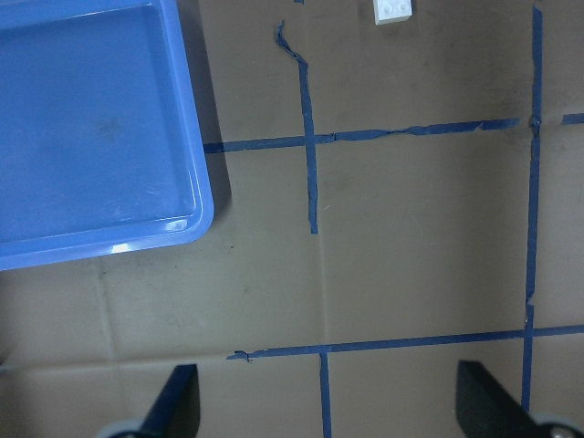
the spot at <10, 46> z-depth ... 0.424 metres.
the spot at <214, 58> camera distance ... 0.427 metres.
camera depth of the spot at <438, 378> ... 0.497 metres.
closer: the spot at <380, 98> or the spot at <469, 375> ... The spot at <469, 375>.
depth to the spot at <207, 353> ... 0.493 metres.
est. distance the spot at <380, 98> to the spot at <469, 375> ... 0.348 metres.
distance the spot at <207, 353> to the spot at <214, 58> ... 0.325 metres.
